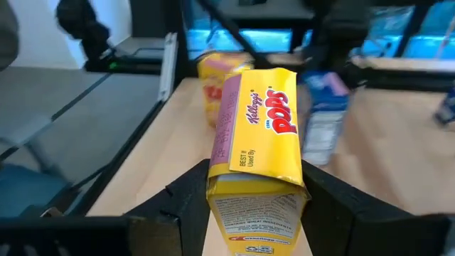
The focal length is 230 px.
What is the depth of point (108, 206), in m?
0.30
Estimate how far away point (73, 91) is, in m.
2.20
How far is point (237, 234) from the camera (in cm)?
11.8
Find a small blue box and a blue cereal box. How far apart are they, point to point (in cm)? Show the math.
Small blue box: at (444, 116), depth ≈ 40.7 cm
Blue cereal box: at (323, 92), depth ≈ 28.4 cm
Gap in the image plane ≈ 26.8 cm
Depth gap = 40.7 − 28.4 = 12.3 cm
Straight-line distance = √(gap in the image plane² + depth gap²) = √(26.8² + 12.3²) = 29.5 cm
